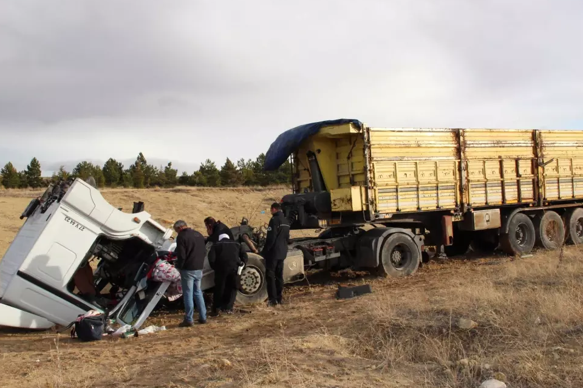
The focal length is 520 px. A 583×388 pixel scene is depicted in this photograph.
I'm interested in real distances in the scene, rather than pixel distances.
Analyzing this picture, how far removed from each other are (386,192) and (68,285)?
6080mm

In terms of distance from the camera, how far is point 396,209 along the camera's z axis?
10644 mm

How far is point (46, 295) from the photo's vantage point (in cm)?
703

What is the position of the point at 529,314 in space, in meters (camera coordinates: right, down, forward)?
(2.71, 1.38, 5.98)

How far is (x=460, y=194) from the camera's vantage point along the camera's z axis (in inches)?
455

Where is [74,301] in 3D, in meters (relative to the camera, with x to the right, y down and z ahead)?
(-3.04, 1.51, 7.25)

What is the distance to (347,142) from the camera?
35.4 ft

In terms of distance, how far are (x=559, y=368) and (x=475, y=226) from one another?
7.62 metres

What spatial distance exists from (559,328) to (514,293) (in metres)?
1.71

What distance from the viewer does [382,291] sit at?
29.7ft

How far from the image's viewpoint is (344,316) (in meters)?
7.15

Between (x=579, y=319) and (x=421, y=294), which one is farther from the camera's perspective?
(x=421, y=294)

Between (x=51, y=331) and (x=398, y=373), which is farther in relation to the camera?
(x=51, y=331)

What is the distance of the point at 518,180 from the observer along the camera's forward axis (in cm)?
1269

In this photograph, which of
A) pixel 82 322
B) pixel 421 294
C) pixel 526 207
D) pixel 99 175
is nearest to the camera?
pixel 82 322

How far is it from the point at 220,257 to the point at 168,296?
100cm

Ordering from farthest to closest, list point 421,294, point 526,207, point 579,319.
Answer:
point 526,207 > point 421,294 > point 579,319

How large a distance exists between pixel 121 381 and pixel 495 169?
994 centimetres

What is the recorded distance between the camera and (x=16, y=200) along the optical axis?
74.6ft

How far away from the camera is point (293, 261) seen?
946cm

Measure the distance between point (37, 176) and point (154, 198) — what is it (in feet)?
52.5

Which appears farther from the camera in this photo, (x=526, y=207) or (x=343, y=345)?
(x=526, y=207)

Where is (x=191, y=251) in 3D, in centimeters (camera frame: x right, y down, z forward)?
(-145, 84, 754)
